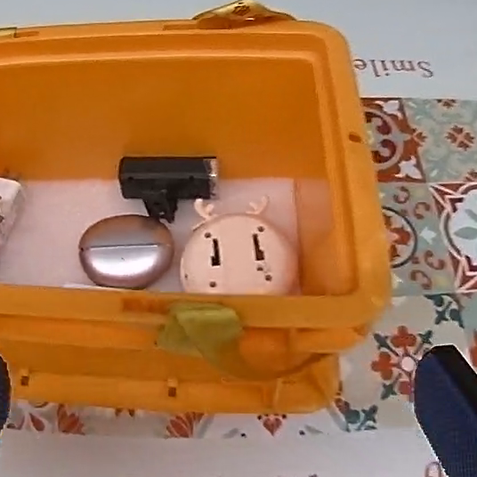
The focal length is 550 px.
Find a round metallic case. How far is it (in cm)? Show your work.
Position in the image: (125, 251)
Opposite edges: (79, 252), (173, 252)
Span in the image = 173 - 79 = 94 px
Physical span ~ 6.2 cm
Distance from the camera = focal length * physical span / span in the image = 550 * 6.2 / 94 = 36.3 cm
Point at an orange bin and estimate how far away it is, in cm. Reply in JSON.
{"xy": [113, 302], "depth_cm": 21.2}
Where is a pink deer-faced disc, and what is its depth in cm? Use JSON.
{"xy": [241, 258], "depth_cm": 33.4}
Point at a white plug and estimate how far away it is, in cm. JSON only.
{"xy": [0, 198], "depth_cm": 36.6}
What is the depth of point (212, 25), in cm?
31.3
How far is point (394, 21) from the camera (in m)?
0.559
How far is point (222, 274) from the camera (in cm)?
32.9
